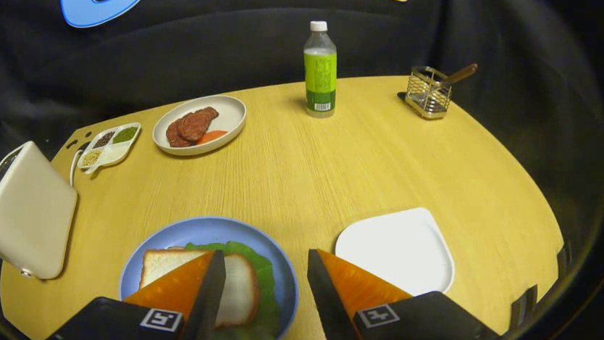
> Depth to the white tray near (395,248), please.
The distance between the lens and the white tray near (395,248) is 25.1 cm.
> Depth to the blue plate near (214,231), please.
The distance between the lens and the blue plate near (214,231) is 25.8 cm.
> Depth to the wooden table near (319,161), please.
The distance between the lens and the wooden table near (319,161) is 37.4 cm.
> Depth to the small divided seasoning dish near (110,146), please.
The distance between the lens and the small divided seasoning dish near (110,146) is 40.5 cm.
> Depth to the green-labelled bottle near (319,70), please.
The distance between the lens and the green-labelled bottle near (319,70) is 38.5 cm.
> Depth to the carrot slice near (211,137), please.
The distance between the lens and the carrot slice near (211,137) is 41.6 cm.
